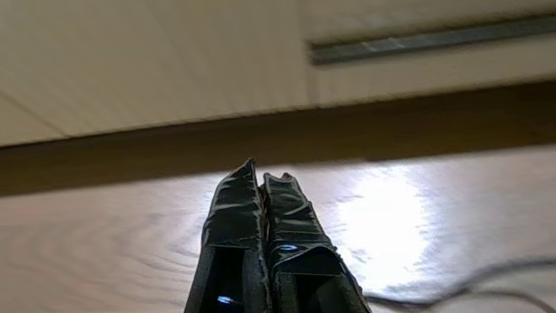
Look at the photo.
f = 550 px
Input: Can you tell how far the wooden floor at (104,256) is from the camera, in inches?
Output: 29.2 in
Input: Estimate how far from the lens pixel (487,252) is. (Unit: inches)
Output: 27.1 in
Input: What's the z-distance of pixel (535,161) from the camera, in inches?
Output: 28.1 in
Input: Please estimate how far pixel (34,249) lies from pixel (487,252). (Unit: inches)
Output: 23.9 in
